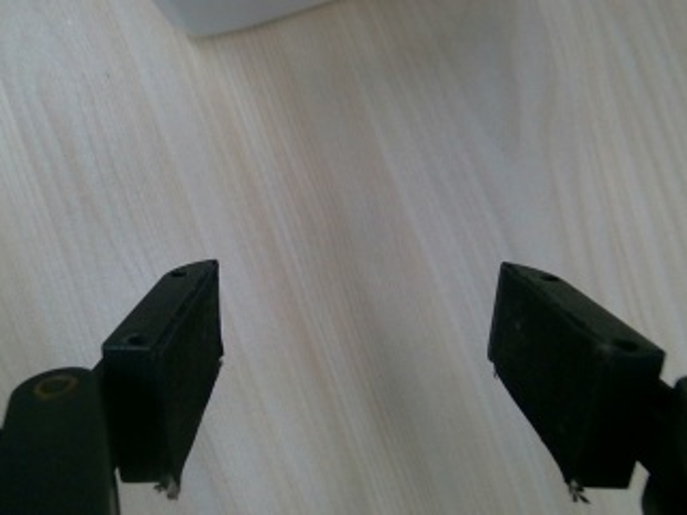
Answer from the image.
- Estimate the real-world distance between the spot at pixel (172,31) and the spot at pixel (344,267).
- Roughly 0.116 m.
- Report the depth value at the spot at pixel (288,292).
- Looks like 0.192 m.
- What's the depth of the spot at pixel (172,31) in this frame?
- 0.178 m, roughly.
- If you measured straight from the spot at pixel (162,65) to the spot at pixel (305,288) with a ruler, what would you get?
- About 0.106 m apart.
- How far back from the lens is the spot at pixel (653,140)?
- The camera is 0.205 m from the spot at pixel (653,140).
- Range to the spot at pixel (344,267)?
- Close to 0.194 m.
